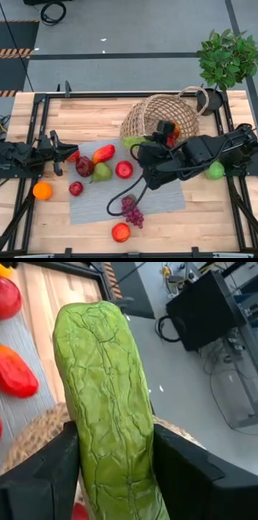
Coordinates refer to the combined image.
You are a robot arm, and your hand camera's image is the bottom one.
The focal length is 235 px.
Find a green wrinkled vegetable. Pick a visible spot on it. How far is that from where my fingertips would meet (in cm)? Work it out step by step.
Where the fingertips would meet: at (118, 432), depth ≈ 10.9 cm
Green wrinkled vegetable: at (108, 398), depth ≈ 9.4 cm
Forward = object depth - fingertip depth = 9.4 - 10.9 = -1.5 cm
Right of the fingertips ≈ -0.6 cm
Down from the fingertips ≈ -1.6 cm
Distance = sqrt(forward^2 + right^2 + down^2) = sqrt((-1.5)^2 + (-0.6)^2 + (-1.6)^2) = 2.3 cm
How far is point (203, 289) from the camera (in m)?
2.224
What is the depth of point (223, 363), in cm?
282.1
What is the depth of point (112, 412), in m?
0.094
